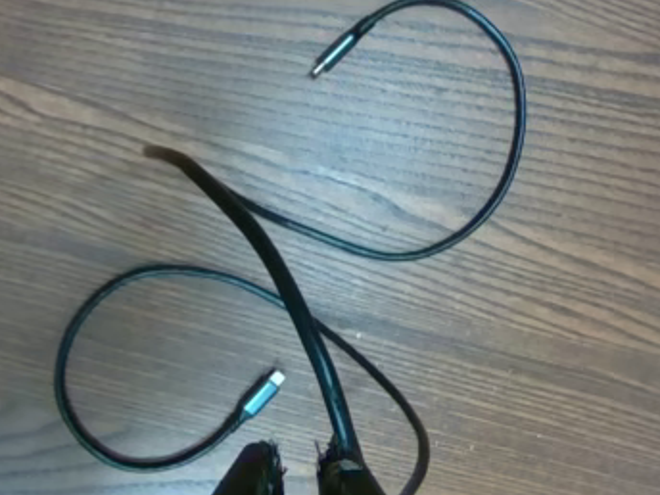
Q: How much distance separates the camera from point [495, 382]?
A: around 36.9 cm
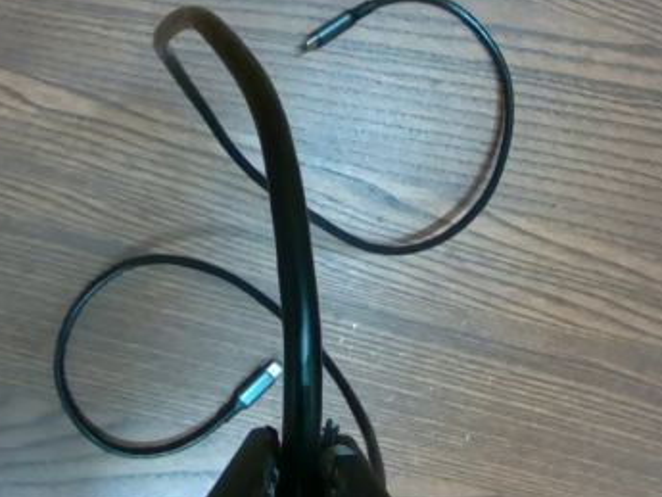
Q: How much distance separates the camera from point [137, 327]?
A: around 33.1 cm
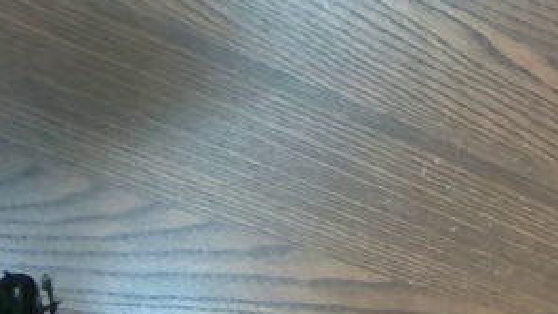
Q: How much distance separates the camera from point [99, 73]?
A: around 31.9 cm
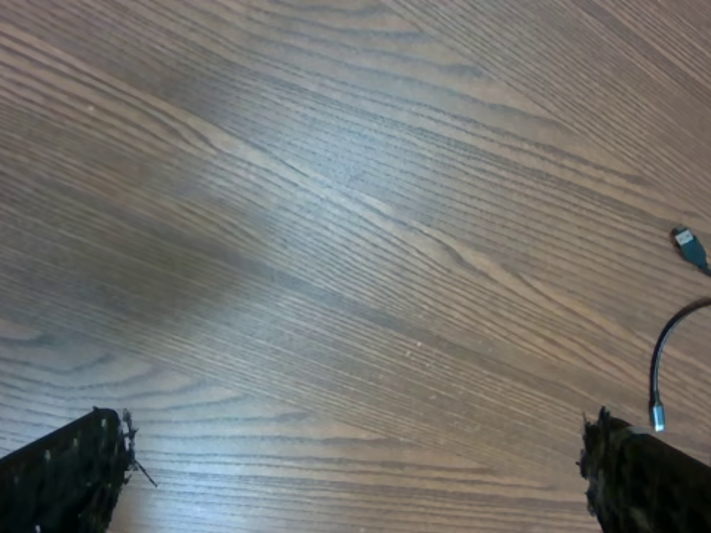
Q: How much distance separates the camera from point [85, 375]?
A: around 31.3 cm
